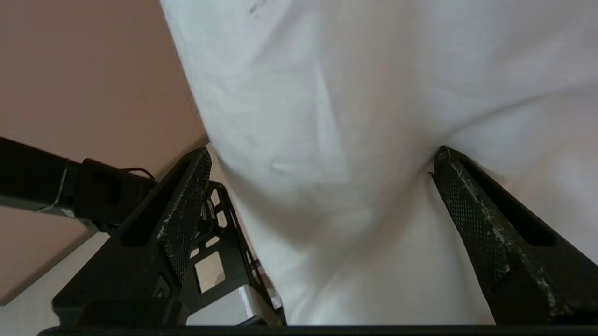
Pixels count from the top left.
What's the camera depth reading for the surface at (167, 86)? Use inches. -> 39.0
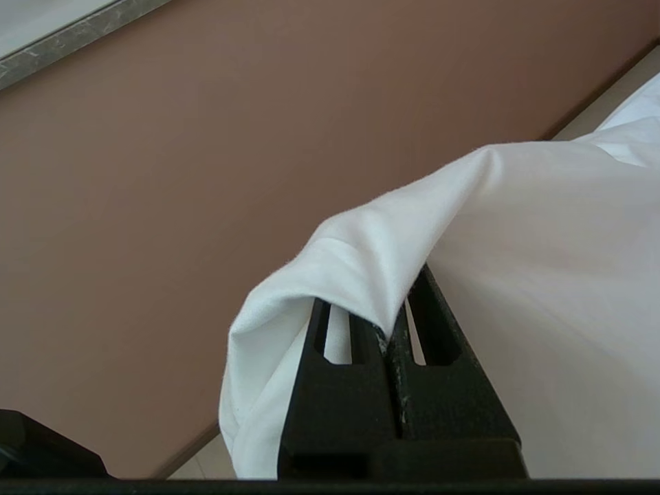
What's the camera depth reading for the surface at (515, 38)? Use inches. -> 56.9
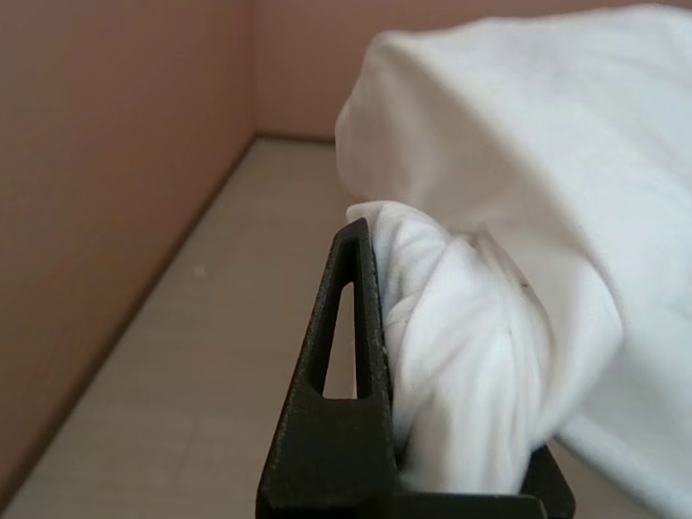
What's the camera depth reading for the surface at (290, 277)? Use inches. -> 65.1
